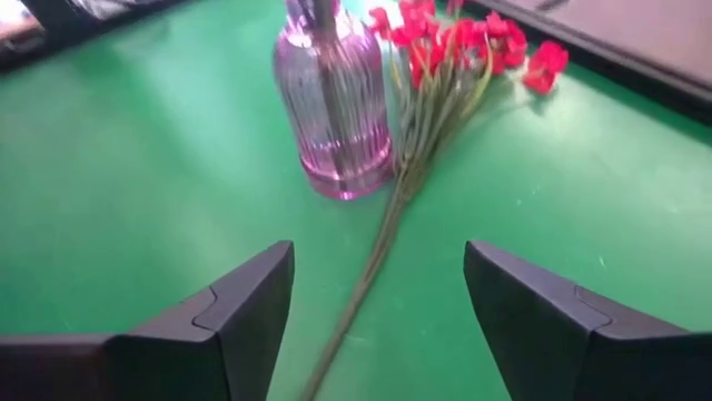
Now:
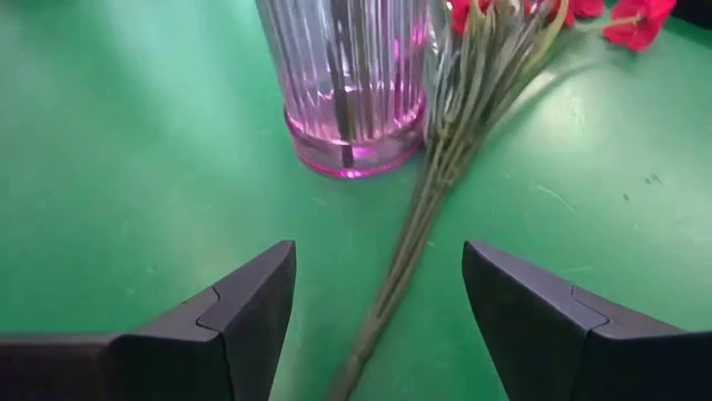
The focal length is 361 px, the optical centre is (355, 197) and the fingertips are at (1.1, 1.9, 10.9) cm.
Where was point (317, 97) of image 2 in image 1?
[320, 147]
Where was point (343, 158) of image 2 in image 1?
[340, 187]
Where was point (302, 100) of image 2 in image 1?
[310, 149]
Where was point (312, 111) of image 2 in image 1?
[317, 157]
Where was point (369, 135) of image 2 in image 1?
[355, 171]
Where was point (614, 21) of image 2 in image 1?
[529, 71]
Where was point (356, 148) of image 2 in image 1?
[348, 180]
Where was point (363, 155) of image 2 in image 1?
[353, 183]
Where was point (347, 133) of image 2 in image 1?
[341, 170]
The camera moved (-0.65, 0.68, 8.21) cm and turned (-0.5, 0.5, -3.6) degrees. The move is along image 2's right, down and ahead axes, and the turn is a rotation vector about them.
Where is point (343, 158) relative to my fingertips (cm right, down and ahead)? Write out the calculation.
Match in image 1: (340, 187)
Lens distortion: small
Corrected for the turn = (340, 187) rotated by (0.5, -0.5, 3.6) degrees = (338, 183)
Parallax in y = 183 - 158 = 25 px
Pixels from centre = 183 - 197 = -14 px
Depth = (focal length * move down - pixels from centre * move ahead) / parallax = (361 * 0.68 - (-14) * 8.21) / 25 = (245.48 - (-114.94)) / 25 = 360.42 / 25 = 14.4 cm
Right of the camera = (x - centre x) * depth / focal length = (343 - 355) * 14.4 / 361 = -0.5 cm
Down from the camera = (y - centre y) * depth / focal length = (158 - 197) * 14.4 / 361 = -1.6 cm
Offset = (right, down, depth) - fingertips = (-0.5, -1.6, 14.4) - (1.1, 1.9, 10.9) = (-1.6, -3.5, 3.5) cm
If I closed now, would that point be between the fingertips? no
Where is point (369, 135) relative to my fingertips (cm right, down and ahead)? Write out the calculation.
Match in image 1: (355, 171)
Lens distortion: small
Corrected for the turn = (355, 171) rotated by (0.5, -0.5, 3.6) degrees = (354, 168)
Parallax in y = 168 - 135 = 33 px
Pixels from centre = 168 - 197 = -29 px
Depth = (focal length * move down - pixels from centre * move ahead) / parallax = (361 * 0.68 - (-29) * 8.21) / 33 = (245.48 - (-238.09)) / 33 = 483.57 / 33 = 14.7 cm
Right of the camera = (x - centre x) * depth / focal length = (369 - 355) * 14.7 / 361 = 0.6 cm
Down from the camera = (y - centre y) * depth / focal length = (135 - 197) * 14.7 / 361 = -2.5 cm
Offset = (right, down, depth) - fingertips = (0.6, -2.5, 14.7) - (1.1, 1.9, 10.9) = (-0.5, -4.4, 3.8) cm
If I closed now, would that point be between the fingertips? no
